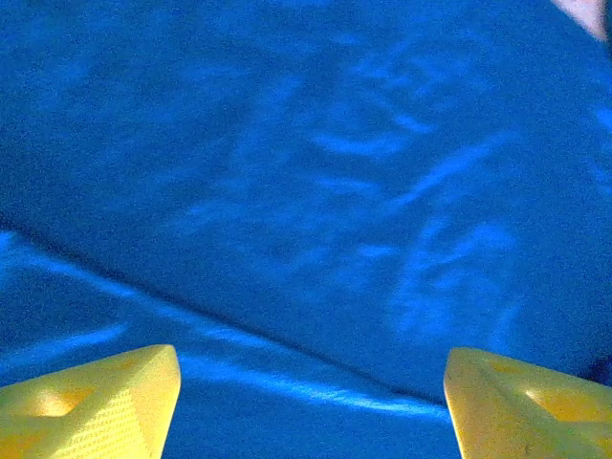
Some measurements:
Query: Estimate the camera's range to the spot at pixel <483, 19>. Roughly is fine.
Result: 24 centimeters
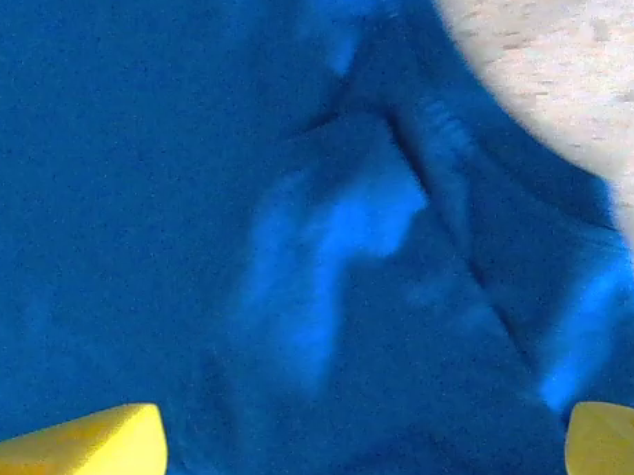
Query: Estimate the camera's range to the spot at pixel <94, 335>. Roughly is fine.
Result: 30 centimeters
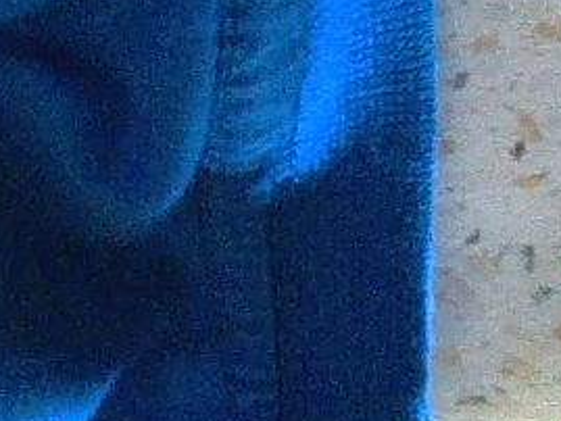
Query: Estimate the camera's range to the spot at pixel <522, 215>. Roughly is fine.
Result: 8 centimeters
